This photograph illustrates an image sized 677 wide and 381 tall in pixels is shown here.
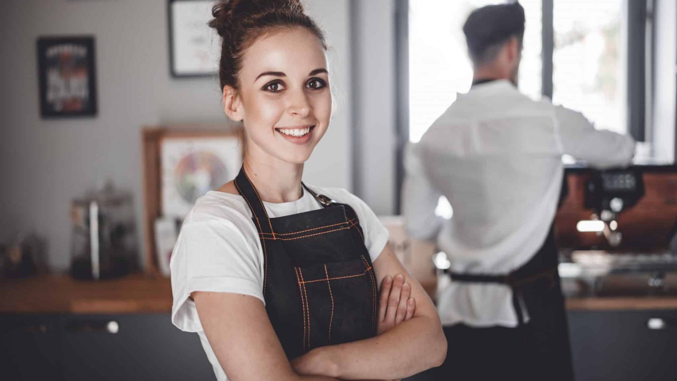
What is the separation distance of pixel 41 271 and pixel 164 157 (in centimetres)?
83

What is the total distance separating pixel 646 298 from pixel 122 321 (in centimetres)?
196

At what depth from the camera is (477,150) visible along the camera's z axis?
1.90 meters

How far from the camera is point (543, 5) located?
3129 mm

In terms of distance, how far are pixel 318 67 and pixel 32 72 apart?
6.67ft

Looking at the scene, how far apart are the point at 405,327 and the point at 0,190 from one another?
2.27m

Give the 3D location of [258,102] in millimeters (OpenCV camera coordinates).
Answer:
(-150, -163, 1088)

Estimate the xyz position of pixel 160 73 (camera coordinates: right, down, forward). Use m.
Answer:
(-0.79, -0.52, 2.59)

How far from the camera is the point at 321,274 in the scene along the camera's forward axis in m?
1.09

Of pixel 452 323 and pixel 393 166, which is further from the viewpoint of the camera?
pixel 393 166

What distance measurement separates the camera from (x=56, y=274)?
104 inches

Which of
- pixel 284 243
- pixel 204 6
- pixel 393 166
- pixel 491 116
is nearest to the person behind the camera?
pixel 284 243

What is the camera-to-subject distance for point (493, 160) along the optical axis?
1.89 metres

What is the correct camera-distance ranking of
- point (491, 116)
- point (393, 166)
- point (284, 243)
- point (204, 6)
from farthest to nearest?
1. point (393, 166)
2. point (204, 6)
3. point (491, 116)
4. point (284, 243)

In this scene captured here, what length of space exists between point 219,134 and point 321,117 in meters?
1.43

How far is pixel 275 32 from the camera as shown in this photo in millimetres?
1093

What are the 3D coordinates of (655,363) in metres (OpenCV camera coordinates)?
(1.20, 0.65, 2.21)

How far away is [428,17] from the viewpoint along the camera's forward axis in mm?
3102

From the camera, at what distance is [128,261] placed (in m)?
2.58

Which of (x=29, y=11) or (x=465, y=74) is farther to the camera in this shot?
(x=465, y=74)

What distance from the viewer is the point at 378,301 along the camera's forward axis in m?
1.23

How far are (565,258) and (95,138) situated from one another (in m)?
2.09

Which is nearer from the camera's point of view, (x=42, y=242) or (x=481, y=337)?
(x=481, y=337)
